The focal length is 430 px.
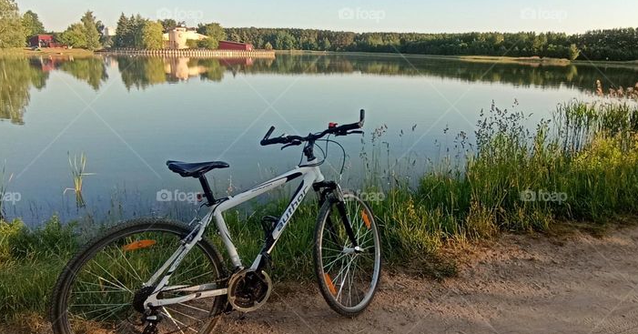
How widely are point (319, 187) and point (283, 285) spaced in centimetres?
83

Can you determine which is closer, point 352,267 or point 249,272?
point 249,272

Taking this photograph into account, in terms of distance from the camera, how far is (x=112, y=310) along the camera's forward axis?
2.74 metres

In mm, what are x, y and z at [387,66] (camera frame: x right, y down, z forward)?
(8449, -12318, 51542)

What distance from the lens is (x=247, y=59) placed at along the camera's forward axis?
79690 millimetres

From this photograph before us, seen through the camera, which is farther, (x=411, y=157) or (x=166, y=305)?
(x=411, y=157)

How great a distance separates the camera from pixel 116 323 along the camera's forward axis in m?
2.71

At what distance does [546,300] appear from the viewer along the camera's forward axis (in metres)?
2.97

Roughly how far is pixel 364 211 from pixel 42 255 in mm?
3562

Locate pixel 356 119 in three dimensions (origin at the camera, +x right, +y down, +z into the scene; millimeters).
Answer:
(1234, -1546, 13766)

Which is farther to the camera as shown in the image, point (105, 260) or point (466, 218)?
point (466, 218)

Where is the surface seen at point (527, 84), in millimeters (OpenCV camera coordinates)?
(14183, -5629, 27975)

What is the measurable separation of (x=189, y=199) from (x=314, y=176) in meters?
4.14

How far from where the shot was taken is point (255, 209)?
18.0ft

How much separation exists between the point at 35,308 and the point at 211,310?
3.88 ft

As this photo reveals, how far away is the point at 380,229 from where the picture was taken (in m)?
3.94

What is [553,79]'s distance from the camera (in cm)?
3232

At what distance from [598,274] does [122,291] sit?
3530 mm

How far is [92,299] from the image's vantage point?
282 centimetres

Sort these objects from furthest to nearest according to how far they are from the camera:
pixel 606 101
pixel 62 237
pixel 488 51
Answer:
pixel 488 51 > pixel 606 101 > pixel 62 237

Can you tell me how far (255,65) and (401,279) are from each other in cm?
5567

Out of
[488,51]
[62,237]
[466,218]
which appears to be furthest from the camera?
[488,51]

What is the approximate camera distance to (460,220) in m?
4.25
